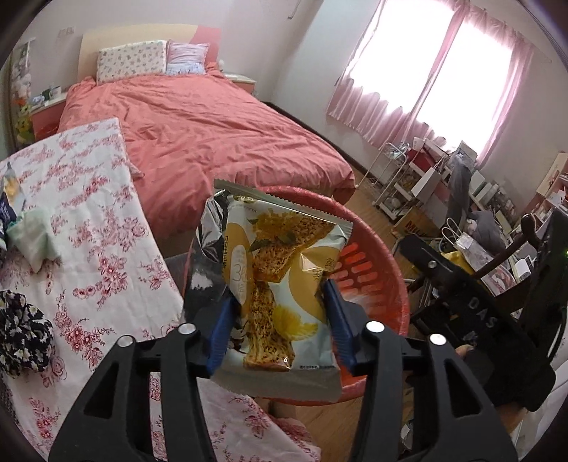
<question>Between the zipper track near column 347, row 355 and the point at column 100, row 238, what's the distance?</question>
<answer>No zipper track in view, so I can't say.</answer>
<question>Locate a yellow snack wrapper and estimate the distance from the camera (cm).</question>
<answer>column 280, row 281, 10.8 cm</answer>
<question>how far away is the floral cloth near column 103, row 227 from the camera in this shot</question>
<answer>Depth: 16.3 cm.</answer>
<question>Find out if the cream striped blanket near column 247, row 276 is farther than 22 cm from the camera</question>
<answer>I can't find the cream striped blanket in this picture.</answer>
